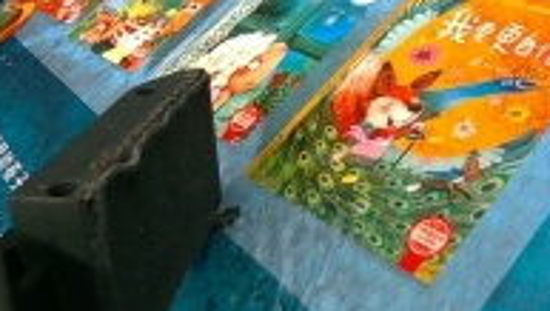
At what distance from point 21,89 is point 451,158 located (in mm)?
135

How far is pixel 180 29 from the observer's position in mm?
157

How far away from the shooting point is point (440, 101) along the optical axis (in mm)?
88

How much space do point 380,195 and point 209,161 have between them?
0.026m

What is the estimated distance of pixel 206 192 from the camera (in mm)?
94

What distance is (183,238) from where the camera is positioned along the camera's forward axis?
0.286 ft

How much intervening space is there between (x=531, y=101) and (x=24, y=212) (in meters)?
0.062

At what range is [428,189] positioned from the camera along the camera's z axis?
8.1cm

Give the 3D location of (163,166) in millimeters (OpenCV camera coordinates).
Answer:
(-13, 1, 82)

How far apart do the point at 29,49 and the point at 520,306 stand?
16.6 centimetres

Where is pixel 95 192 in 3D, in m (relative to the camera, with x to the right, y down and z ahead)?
(-0.018, 0.004, 0.069)

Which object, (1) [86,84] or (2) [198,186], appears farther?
(1) [86,84]

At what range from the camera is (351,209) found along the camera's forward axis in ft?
0.283

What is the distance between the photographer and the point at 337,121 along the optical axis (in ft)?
0.318

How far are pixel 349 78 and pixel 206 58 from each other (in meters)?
0.045

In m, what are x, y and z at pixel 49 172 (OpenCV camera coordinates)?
(-0.024, 0.002, 0.074)

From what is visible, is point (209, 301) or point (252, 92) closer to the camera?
point (209, 301)

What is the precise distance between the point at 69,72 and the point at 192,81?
0.092m

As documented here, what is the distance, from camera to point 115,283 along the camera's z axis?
72 mm

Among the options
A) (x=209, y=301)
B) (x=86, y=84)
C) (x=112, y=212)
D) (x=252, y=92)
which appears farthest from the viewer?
(x=86, y=84)

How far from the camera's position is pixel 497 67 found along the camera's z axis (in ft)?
0.284

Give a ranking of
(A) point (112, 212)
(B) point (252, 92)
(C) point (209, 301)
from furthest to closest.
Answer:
1. (B) point (252, 92)
2. (C) point (209, 301)
3. (A) point (112, 212)

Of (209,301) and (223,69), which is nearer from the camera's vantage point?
(209,301)
